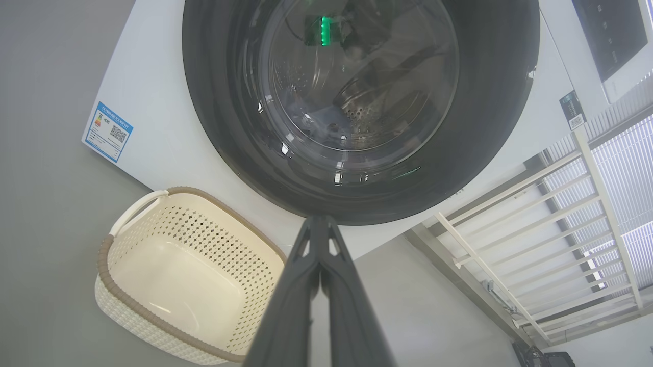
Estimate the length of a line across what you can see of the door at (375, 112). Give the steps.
Physical span ≈ 47.5 cm
Opposite edges: (197, 112), (521, 112)
Span in the image = 521 - 197 = 324 px
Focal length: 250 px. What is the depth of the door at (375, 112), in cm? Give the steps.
Distance from the camera = focal length * physical span / span in the image = 250 * 47.5 / 324 = 36.7 cm
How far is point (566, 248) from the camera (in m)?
1.822
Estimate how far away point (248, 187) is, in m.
0.499
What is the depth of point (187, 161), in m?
0.472
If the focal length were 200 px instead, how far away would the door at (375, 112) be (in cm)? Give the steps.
Distance from the camera = focal length * physical span / span in the image = 200 * 47.5 / 324 = 29.3 cm
